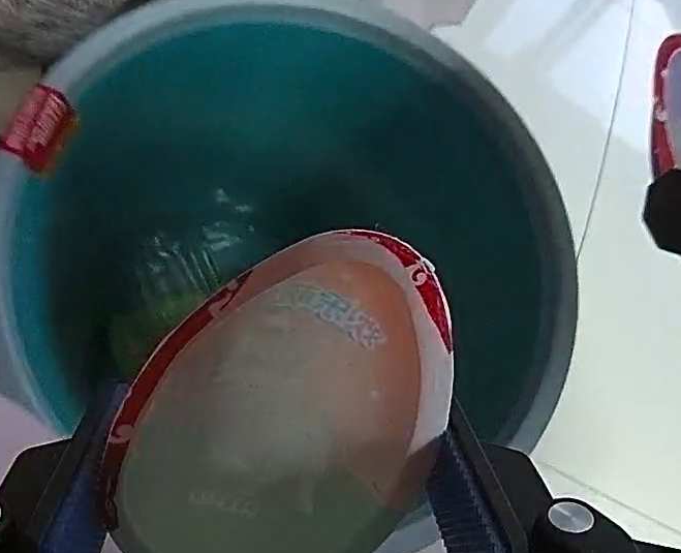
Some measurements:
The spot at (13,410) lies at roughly 0.15 metres from the camera.
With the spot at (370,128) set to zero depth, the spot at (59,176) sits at -0.08 metres.
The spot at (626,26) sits 0.99 metres from the camera.
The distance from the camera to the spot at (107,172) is 0.29 metres.
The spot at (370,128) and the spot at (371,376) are 0.24 metres apart.
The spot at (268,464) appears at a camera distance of 0.10 metres.
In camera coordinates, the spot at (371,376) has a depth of 0.10 metres.
